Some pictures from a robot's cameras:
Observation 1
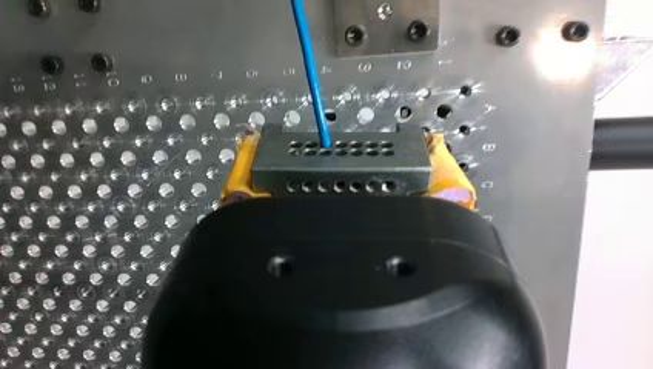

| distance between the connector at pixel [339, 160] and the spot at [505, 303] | 61 mm |
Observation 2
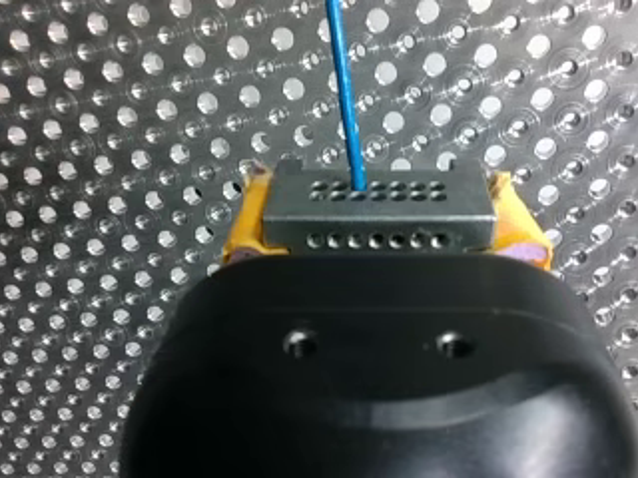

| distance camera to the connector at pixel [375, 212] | 123 mm |
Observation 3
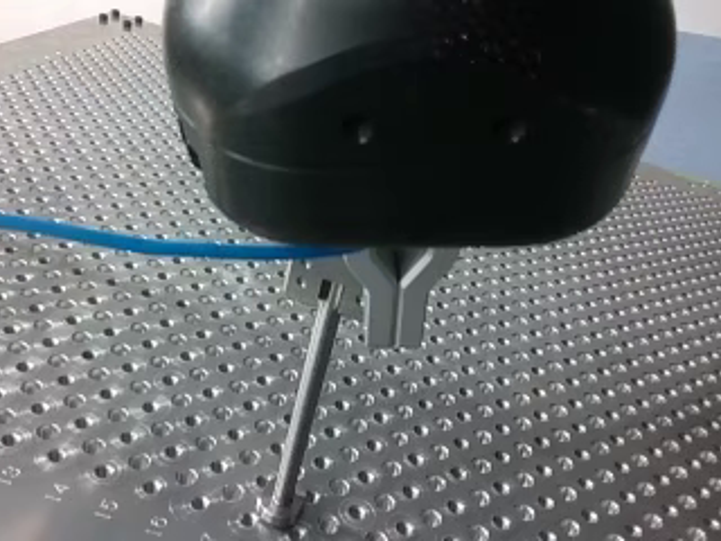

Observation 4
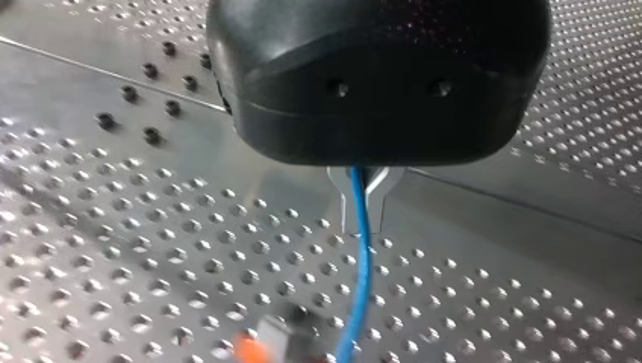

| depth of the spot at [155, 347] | 212 mm |
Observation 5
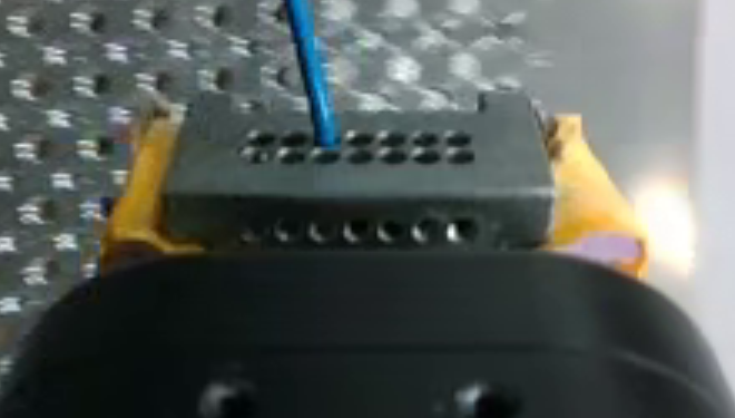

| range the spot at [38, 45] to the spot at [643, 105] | 194 mm |
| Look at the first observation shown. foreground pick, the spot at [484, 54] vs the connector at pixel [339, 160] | the connector at pixel [339, 160] |
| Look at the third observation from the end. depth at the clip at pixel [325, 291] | 214 mm |
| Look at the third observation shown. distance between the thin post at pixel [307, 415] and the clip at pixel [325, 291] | 53 mm |
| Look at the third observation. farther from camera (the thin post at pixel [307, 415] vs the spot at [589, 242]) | the spot at [589, 242] |
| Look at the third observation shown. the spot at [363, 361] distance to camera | 363 mm |
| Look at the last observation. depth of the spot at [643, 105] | 323 mm |
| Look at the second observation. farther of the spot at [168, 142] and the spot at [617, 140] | the spot at [168, 142] |
